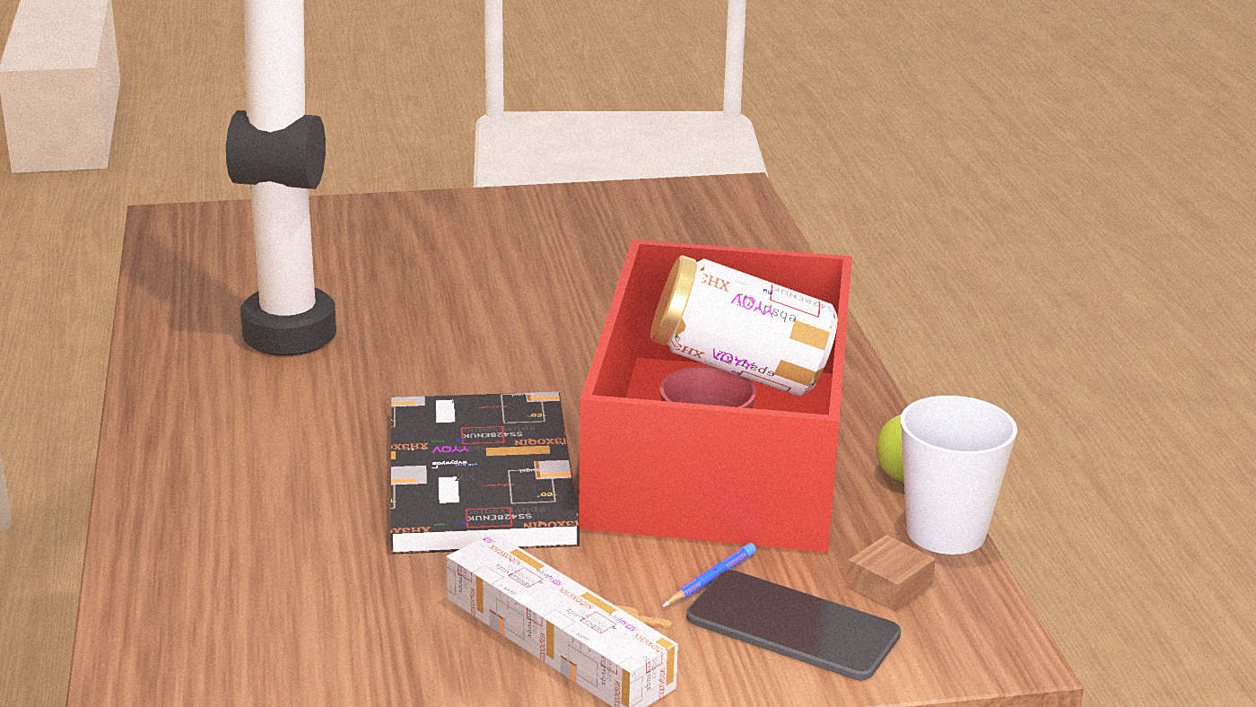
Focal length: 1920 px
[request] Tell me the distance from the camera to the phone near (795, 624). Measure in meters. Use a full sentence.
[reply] Looking through the camera, the phone near (795, 624) is about 1.42 metres away.
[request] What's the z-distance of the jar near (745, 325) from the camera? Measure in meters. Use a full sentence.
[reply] The distance from the camera to the jar near (745, 325) is 1.56 metres.
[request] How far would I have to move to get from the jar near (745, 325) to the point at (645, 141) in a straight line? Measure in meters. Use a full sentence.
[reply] The segment joining the jar near (745, 325) and the point at (645, 141) has a length of 1.46 metres.
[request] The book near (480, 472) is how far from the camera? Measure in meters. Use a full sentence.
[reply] Looking through the camera, the book near (480, 472) is about 1.58 metres away.
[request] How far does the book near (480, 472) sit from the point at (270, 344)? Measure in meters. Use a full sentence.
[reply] The distance separating the point at (270, 344) and the book near (480, 472) is roughly 0.31 metres.
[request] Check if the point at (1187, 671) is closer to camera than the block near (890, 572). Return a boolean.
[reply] False
